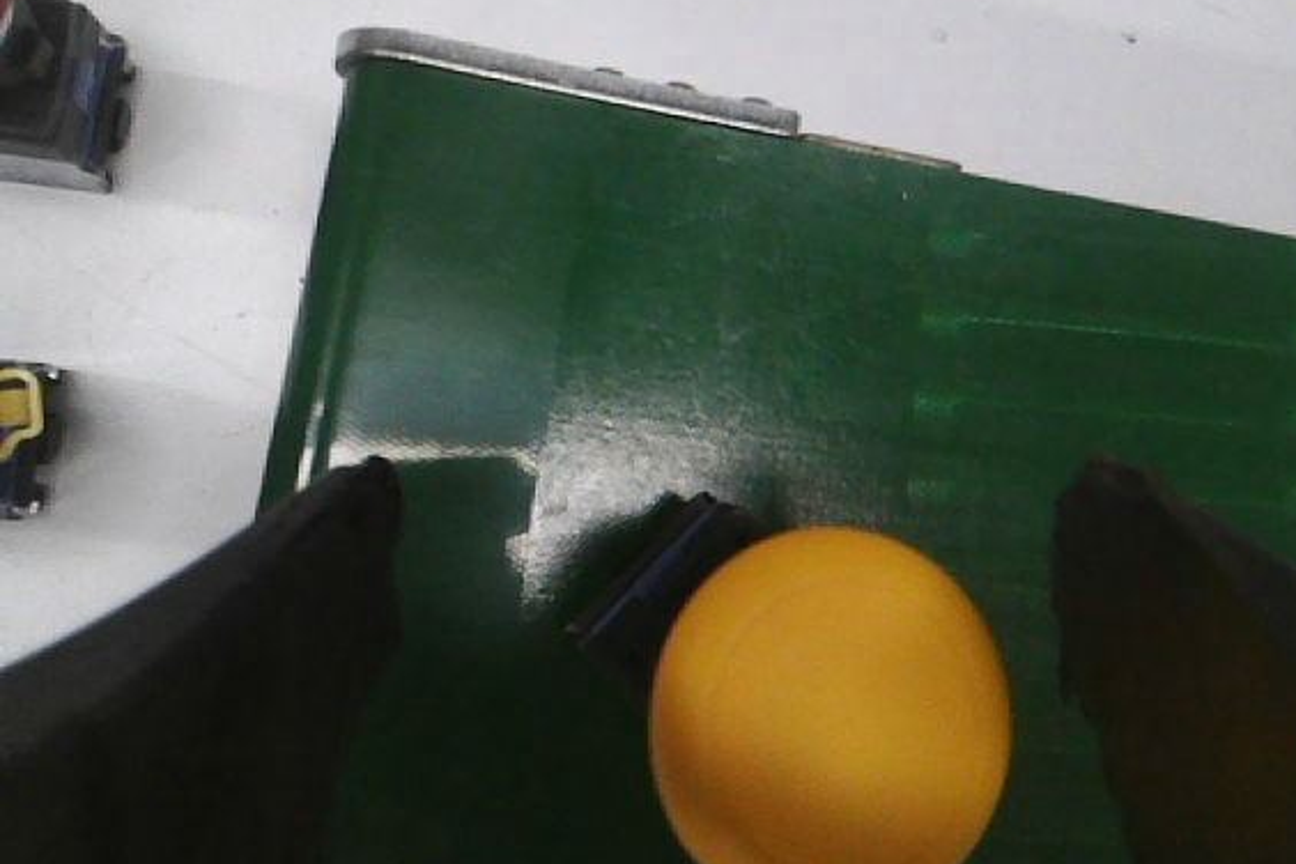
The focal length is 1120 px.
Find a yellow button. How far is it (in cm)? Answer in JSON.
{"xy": [830, 715], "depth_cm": 12.4}
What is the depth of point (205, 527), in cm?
23.5
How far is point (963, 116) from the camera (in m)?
0.29
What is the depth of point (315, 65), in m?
0.26
